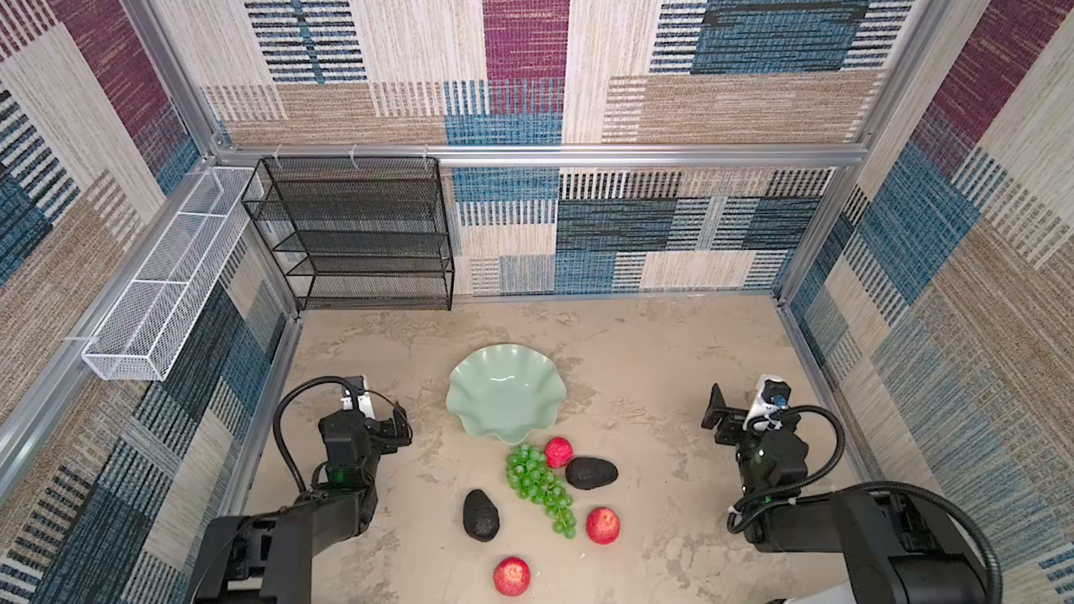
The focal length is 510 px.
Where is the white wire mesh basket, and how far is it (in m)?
(140, 340), 0.712 m
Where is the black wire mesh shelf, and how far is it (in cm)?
(345, 232), 112.6 cm
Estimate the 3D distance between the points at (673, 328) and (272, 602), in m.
0.975
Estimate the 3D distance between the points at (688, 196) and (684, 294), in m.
0.271
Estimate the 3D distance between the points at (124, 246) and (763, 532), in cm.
99.3
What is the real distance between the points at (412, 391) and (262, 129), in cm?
56.0
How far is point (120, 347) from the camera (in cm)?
69.4
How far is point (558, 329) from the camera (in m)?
1.186
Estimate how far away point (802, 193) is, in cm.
106.9
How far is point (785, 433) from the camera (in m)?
0.716
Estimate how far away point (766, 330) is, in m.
1.170
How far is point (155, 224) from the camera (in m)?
0.803
